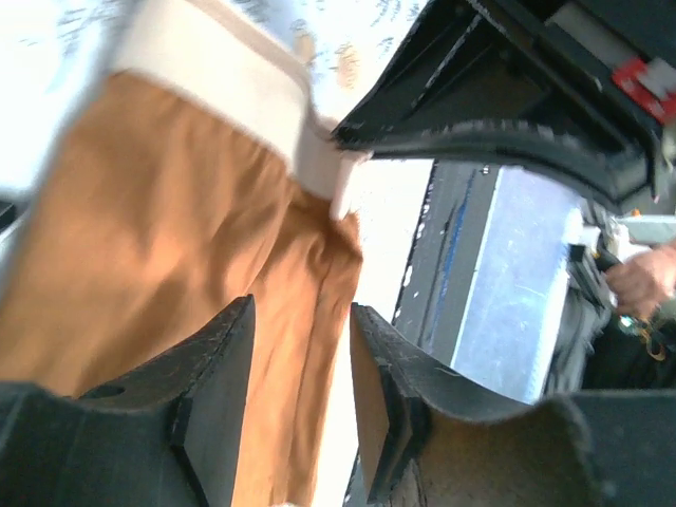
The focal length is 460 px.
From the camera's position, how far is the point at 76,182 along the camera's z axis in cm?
13.6

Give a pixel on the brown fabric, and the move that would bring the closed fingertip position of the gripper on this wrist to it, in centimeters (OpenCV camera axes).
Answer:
(147, 233), offset (-5.4, -2.7, 0.2)

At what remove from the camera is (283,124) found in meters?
0.19

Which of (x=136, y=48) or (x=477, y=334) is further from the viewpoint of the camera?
(x=477, y=334)

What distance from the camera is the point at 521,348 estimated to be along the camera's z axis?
24.05 inches

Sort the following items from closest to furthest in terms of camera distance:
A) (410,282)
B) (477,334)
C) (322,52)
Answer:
(322,52)
(410,282)
(477,334)

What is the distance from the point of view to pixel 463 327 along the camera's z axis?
426mm

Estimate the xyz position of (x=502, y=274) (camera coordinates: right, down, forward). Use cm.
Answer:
(17.5, 2.2, 49.4)

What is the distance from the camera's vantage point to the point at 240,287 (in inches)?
7.19

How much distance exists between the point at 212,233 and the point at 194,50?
0.07 m

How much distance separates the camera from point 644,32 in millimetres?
124

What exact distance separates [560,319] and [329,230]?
2.534ft

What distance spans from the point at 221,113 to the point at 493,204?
332mm

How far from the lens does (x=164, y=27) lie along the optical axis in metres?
0.15

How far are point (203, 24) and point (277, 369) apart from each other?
0.16 metres

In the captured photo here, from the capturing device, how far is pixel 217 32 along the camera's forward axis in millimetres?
164

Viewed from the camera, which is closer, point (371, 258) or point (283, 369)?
point (283, 369)

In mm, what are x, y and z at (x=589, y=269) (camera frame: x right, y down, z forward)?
(431, 28, 800)
